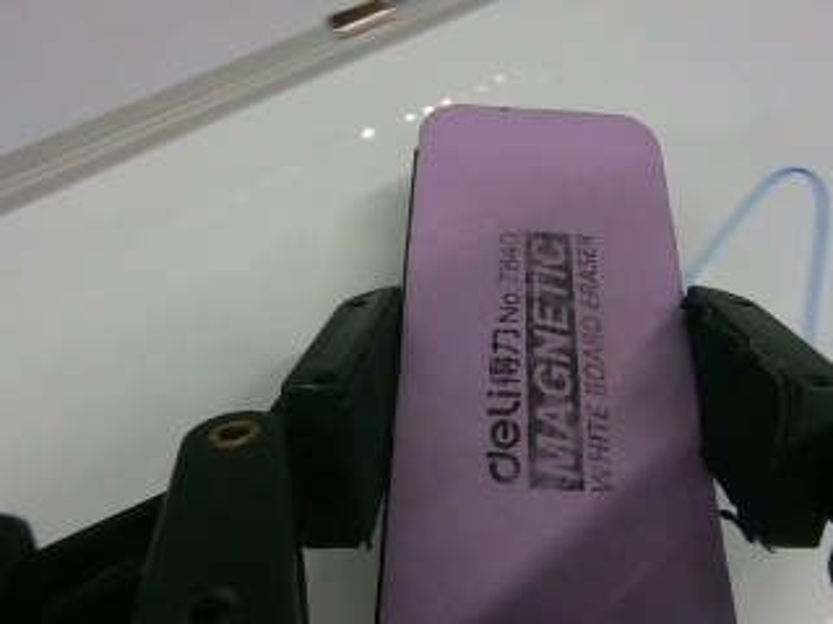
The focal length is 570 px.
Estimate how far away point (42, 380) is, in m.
0.12
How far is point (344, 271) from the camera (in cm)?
13.5
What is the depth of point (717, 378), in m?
0.08
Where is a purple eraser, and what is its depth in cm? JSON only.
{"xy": [553, 518], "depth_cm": 7.6}
